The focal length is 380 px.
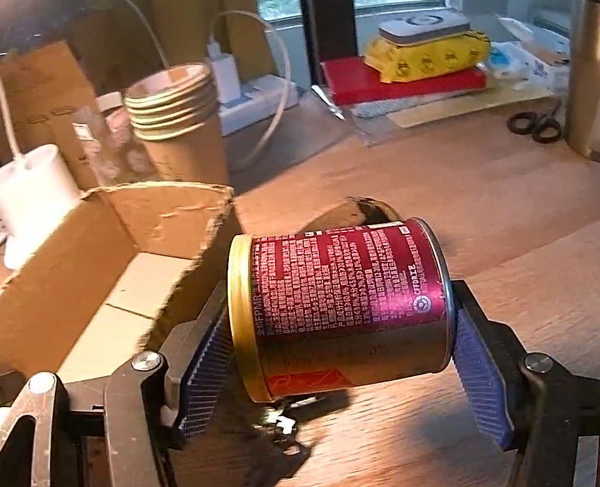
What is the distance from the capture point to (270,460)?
17.3 centimetres

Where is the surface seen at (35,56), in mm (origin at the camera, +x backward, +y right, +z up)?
(-252, -243, 151)

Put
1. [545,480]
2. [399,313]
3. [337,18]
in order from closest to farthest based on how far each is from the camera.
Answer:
[545,480]
[399,313]
[337,18]

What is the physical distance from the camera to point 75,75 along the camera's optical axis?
28.3 centimetres

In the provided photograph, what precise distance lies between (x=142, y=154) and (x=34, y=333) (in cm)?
17.4

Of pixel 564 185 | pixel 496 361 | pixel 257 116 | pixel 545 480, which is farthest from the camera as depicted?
pixel 257 116

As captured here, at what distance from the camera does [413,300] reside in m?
0.101

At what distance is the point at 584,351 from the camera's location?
0.171m

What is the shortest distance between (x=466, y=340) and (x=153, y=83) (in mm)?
302

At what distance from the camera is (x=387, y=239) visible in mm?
111

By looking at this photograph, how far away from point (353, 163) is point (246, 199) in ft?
0.340

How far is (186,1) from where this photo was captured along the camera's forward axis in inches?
14.41

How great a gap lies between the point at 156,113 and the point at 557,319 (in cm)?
30.1

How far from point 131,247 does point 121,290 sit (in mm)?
38

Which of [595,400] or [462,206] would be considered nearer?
[595,400]

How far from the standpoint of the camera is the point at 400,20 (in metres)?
0.365

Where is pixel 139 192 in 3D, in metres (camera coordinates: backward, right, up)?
(-0.251, -0.113, 0.032)

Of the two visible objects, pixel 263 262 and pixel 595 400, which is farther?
pixel 263 262

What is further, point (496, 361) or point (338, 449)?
point (338, 449)

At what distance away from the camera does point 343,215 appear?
0.257m

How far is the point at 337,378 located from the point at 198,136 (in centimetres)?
22.6

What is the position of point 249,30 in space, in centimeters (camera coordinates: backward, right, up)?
(-41.0, -6.6, 25.2)

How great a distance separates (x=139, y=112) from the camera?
10.10 inches
